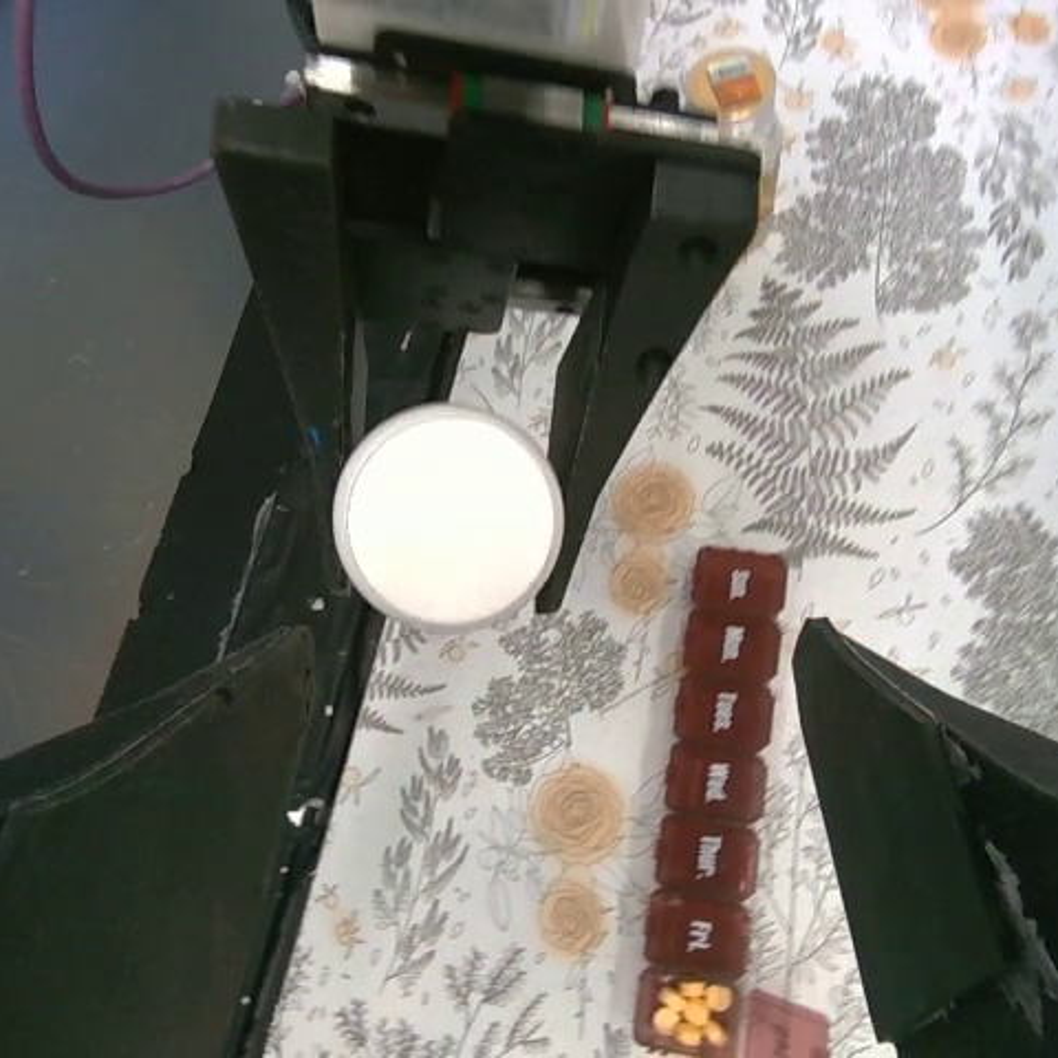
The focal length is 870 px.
need distance the dark red pill organiser at <717, 776> to the white cap at <446, 508> Answer: 22.7 cm
With the gripper opened to 9 cm, will the white cap at <446, 508> fit between the fingers? Return a boolean. Answer: true
